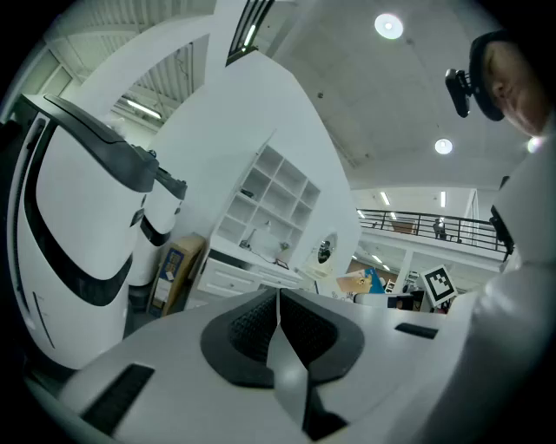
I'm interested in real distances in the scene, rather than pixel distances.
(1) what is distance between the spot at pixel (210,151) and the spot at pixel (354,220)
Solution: 2.89 meters
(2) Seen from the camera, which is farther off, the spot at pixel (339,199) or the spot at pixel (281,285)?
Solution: the spot at pixel (339,199)
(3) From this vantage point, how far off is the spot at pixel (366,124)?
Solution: 3.43 meters
